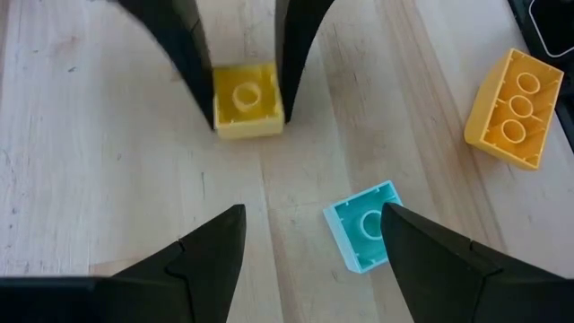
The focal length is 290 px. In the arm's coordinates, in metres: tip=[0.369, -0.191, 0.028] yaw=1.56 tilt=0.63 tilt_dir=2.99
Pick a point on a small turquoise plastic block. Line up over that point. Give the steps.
Small turquoise plastic block: pixel (353, 214)
Spot straight below the gripper: (301, 223)
Error right in the image ≈ 0.021 m
Error up in the image ≈ 0.002 m
Image right, in the arm's axes = (cos(yaw), sin(yaw)) = (cos(1.56), sin(1.56)) = (0.011, 1.000)
Image up, in the arm's axes = (-sin(yaw), cos(yaw)) = (-1.000, 0.011)
Move = error right · image right + error up · image up = 0.021 · (0.011, 1.000) + 0.002 · (-1.000, 0.011) = (-0.002, 0.021) m
Target = tip + move = (0.369, -0.191) + (-0.002, 0.021) = (0.367, -0.170) m
Distance to move = √((-0.002)² + 0.021²) = 0.021 m
Already lined up (within 0.02 m)? 0.021 ≥ 0.02, so no
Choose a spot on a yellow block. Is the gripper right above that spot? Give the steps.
Yellow block: pixel (515, 102)
Spot straight below the gripper: (301, 223)
Error right in the image ≈ 0.115 m
Error up in the image ≈ 0.063 m
Image right, in the arm's axes = (cos(yaw), sin(yaw)) = (cos(1.56), sin(1.56)) = (0.011, 1.000)
Image up, in the arm's axes = (-sin(yaw), cos(yaw)) = (-1.000, 0.011)
Move = error right · image right + error up · image up = 0.115 · (0.011, 1.000) + 0.063 · (-1.000, 0.011) = (-0.062, 0.116) m
Target = tip + move = (0.369, -0.191) + (-0.062, 0.116) = (0.307, -0.075) m
Distance to move = √((-0.062)² + 0.116²) = 0.132 m
Lined up (within 0.02 m)? 0.132 ≥ 0.02, so no
